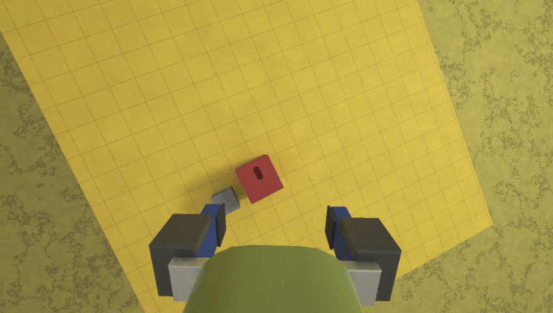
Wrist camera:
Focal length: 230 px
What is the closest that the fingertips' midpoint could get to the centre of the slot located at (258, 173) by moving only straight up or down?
11 millimetres
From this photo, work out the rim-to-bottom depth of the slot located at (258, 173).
11 millimetres
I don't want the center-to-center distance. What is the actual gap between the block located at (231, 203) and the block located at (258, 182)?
22 millimetres
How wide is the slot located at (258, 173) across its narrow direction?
11 millimetres
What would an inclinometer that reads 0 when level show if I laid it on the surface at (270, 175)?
0°
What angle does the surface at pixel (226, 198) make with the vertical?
90°
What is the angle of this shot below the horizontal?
81°
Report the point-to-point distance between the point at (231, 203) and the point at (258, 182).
69 millimetres
